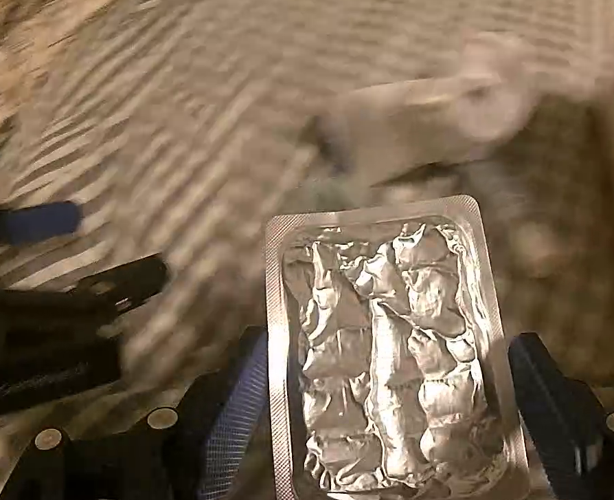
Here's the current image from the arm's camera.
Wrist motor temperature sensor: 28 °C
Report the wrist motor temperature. The wrist motor temperature is 28 °C.
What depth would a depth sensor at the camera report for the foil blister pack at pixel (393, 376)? 11.5cm
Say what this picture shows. A gripper with blue-padded fingers holds a shiny, crinkled foil pack above a striped surface, with a blurry pale object behind it.
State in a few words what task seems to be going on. Gripping and moving an item
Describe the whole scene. A silvery foil pack with a crinkled surface sits between two dark gripper fingers with blue pads. Behind it is a striped, light-coloured surface with a blurred pale object on or above it. Another dark device with a blue part reaches in from the left.
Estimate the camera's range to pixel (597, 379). 16.1cm
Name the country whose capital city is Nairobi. Kenya
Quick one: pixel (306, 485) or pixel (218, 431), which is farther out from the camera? pixel (306, 485)
